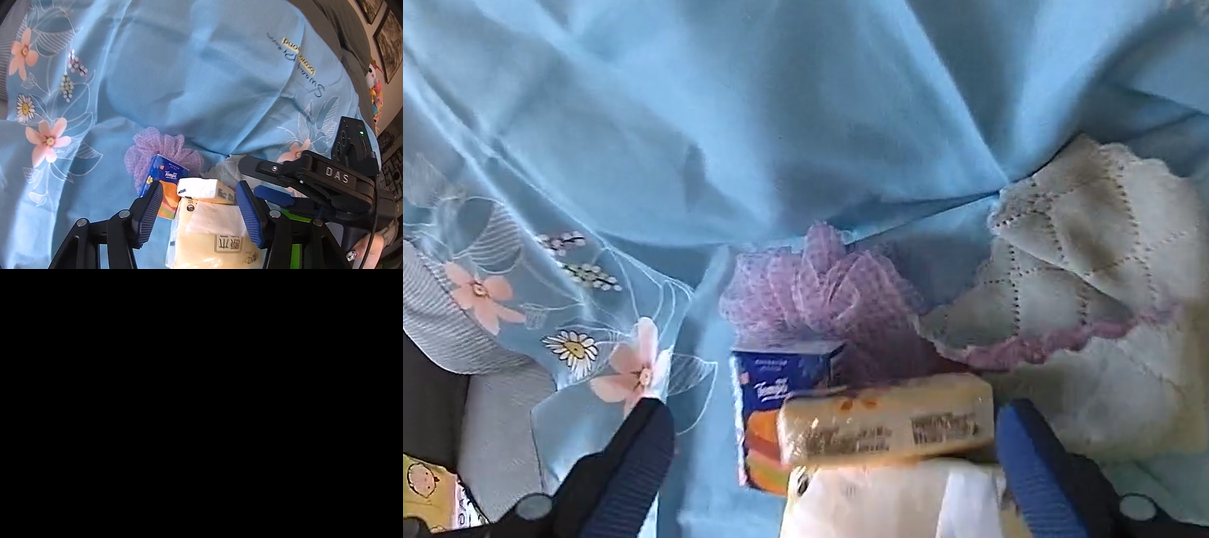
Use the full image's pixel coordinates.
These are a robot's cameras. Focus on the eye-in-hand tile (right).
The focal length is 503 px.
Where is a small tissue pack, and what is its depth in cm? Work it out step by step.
Pixel: (887, 430)
Edges: (880, 386), (892, 463)
Size in the image = √((892 - 880)² + (463 - 386)²) = 78 px
Actual size ≈ 2.7 cm
Distance = focal length · actual size / size in the image = 503 · 2.7 / 78 = 17.4 cm
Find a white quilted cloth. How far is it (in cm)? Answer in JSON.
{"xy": [1091, 312], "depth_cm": 17.2}
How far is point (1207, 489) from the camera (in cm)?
13.2
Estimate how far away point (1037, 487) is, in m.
0.086
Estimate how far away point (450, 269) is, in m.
0.364
